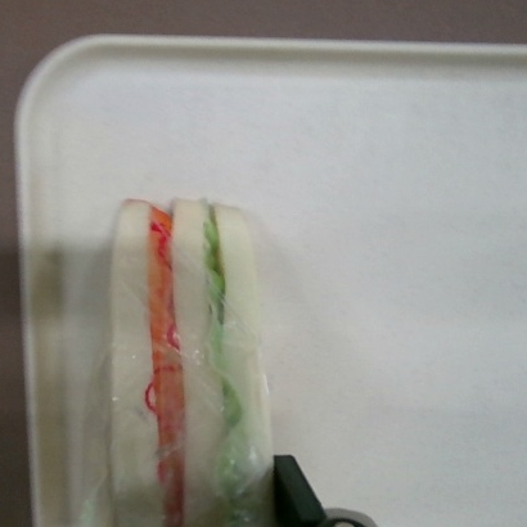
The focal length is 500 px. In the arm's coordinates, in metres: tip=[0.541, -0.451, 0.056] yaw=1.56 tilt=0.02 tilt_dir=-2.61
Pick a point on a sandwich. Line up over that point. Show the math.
Sandwich: pixel (183, 406)
Where the gripper would land: (155, 458)
Offset right in the image ≈ 0.010 m
Offset up in the image ≈ 0.026 m
Image right, in the arm's axes = (cos(yaw), sin(yaw)) = (cos(1.56), sin(1.56)) = (0.011, 1.000)
Image up, in the arm's axes = (-sin(yaw), cos(yaw)) = (-1.000, 0.011)
Move = offset right * image right + offset up * image up = 0.010 * (0.011, 1.000) + 0.026 * (-1.000, 0.011) = (-0.026, 0.010) m
New position = tip + move = (0.541, -0.451) + (-0.026, 0.010) = (0.515, -0.441) m
Length of the move = sqrt((-0.026)^2 + 0.010^2) = 0.028 m
Lined up before moving (within 0.02 m)? 0.028 >= 0.02, so no
